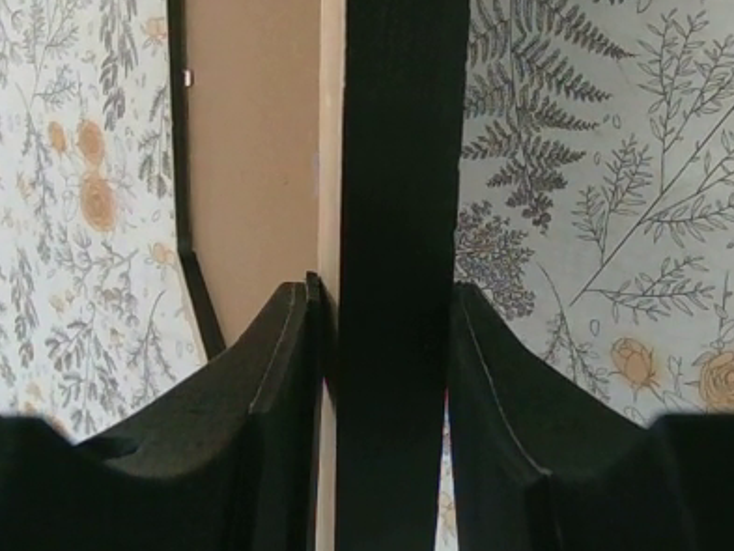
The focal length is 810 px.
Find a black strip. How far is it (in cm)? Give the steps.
Pixel: (381, 333)
Opposite edges: (342, 177), (456, 180)
Size in pixels = √((456 - 342)² + (180 - 177)²) = 114 px
True size ≈ 1.8 cm
Depth = focal length · true size / size in pixels = 810 · 1.8 / 114 = 12.8 cm
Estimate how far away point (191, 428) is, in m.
0.077
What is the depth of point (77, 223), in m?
0.545
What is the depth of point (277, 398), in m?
0.088
